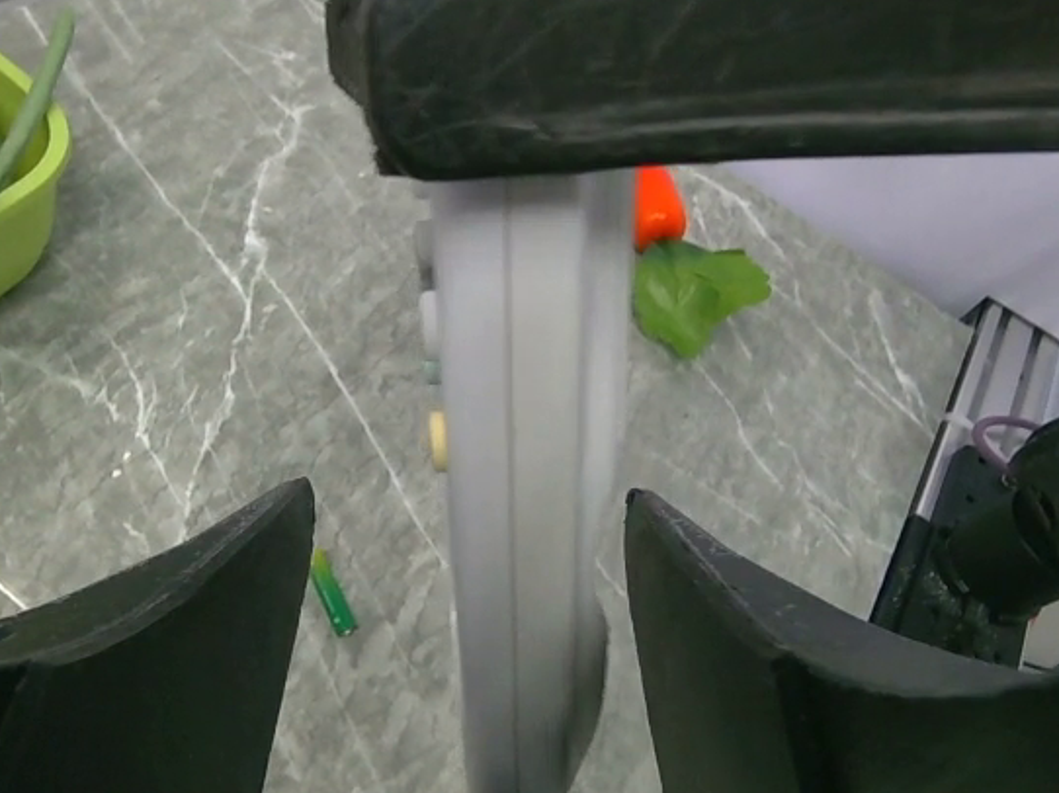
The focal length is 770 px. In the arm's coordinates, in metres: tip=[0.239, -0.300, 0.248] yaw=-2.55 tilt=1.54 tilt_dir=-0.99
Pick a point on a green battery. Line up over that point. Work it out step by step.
Green battery: pixel (331, 594)
Spot straight below the gripper: (351, 773)
Error right in the picture ~ -0.020 m
Error up in the picture ~ 0.074 m
Picture right, in the arm's axes = (cos(yaw), sin(yaw)) = (cos(-2.55), sin(-2.55)) = (-0.830, -0.558)
Picture up, in the arm's axes = (-sin(yaw), cos(yaw)) = (0.558, -0.830)
Move = error right * picture right + error up * picture up = -0.020 * (-0.830, -0.558) + 0.074 * (0.558, -0.830) = (0.058, -0.050) m
Target = tip + move = (0.239, -0.300) + (0.058, -0.050) = (0.297, -0.350) m
Length of the move = sqrt(0.058**2 + (-0.050)**2) = 0.077 m
Lined up to begin with (within 0.02 m)? 0.077 >= 0.02, so no
